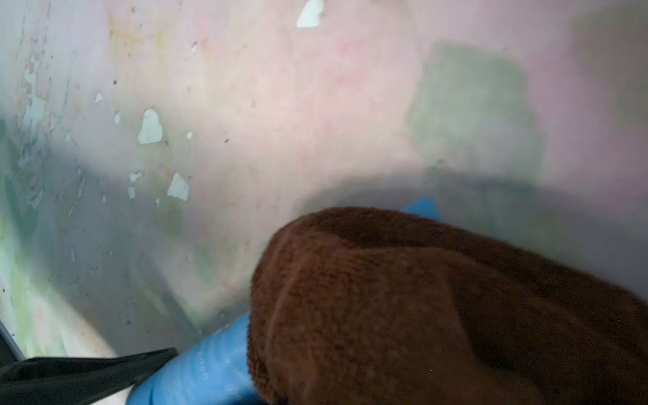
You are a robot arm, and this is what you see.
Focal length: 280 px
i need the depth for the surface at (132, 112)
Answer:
0.152 m
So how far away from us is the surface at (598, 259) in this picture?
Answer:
0.076 m
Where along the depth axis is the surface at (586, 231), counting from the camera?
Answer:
0.076 m
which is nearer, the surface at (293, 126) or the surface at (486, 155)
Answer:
the surface at (486, 155)
